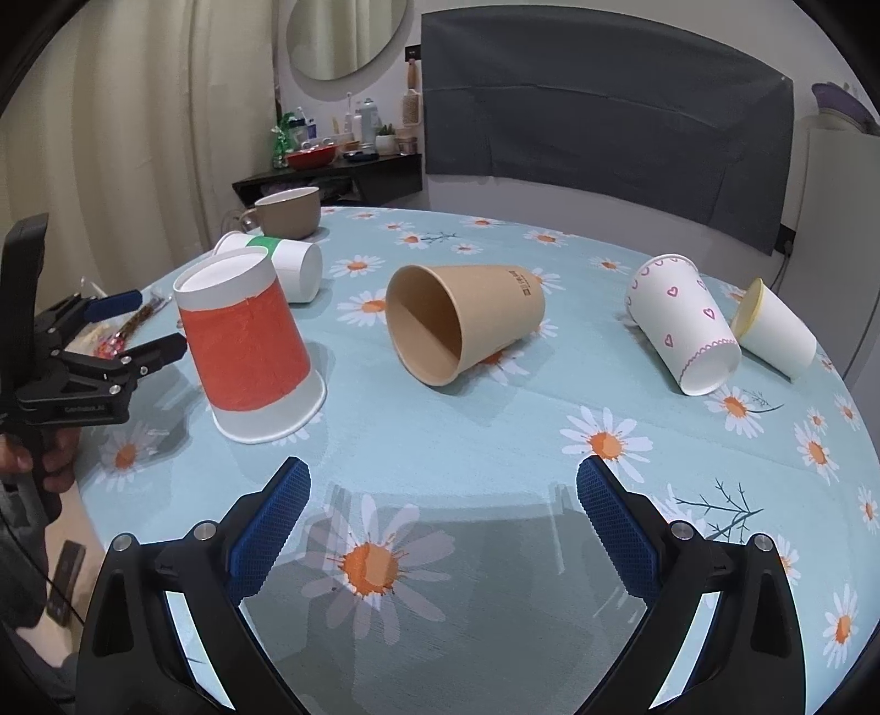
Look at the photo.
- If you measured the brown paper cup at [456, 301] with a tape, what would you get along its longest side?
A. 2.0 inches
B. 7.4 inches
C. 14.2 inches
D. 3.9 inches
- D.
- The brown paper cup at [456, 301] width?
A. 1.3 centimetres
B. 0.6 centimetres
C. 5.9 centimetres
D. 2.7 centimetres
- C.
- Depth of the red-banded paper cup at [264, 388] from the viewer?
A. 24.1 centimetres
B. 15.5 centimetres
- B.
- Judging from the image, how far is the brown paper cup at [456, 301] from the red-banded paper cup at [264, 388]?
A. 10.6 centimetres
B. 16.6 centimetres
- A.
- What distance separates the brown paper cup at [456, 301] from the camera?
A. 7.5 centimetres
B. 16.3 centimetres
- B.
